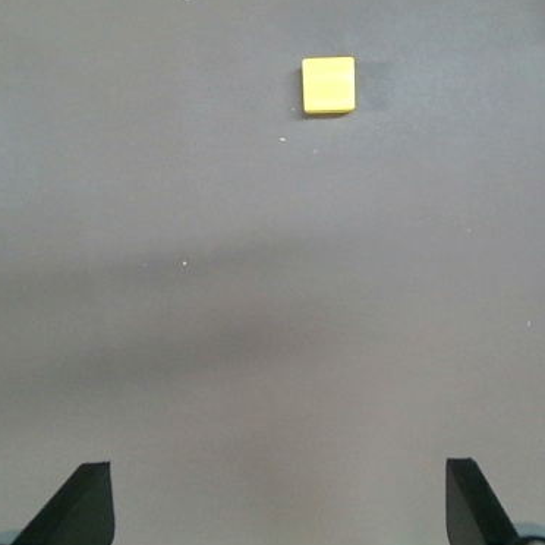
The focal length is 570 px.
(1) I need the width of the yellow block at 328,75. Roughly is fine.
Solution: 5 cm
